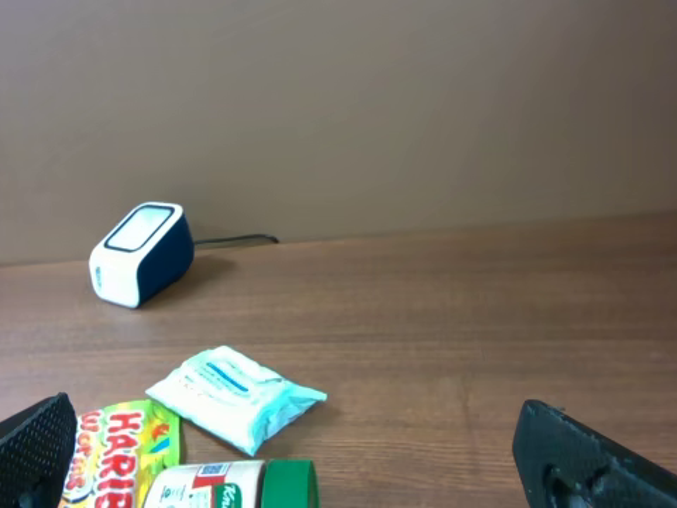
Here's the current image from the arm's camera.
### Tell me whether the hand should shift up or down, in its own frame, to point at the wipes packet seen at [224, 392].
Down.

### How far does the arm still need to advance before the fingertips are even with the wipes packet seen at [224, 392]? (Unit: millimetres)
199mm.

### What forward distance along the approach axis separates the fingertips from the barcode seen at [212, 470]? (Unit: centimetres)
9.4cm.

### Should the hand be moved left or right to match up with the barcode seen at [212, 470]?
Left.

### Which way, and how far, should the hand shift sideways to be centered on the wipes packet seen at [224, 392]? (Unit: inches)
Left: 2.1in.

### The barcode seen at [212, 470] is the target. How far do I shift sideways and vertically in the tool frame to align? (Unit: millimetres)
Left: 43mm; down: 128mm.

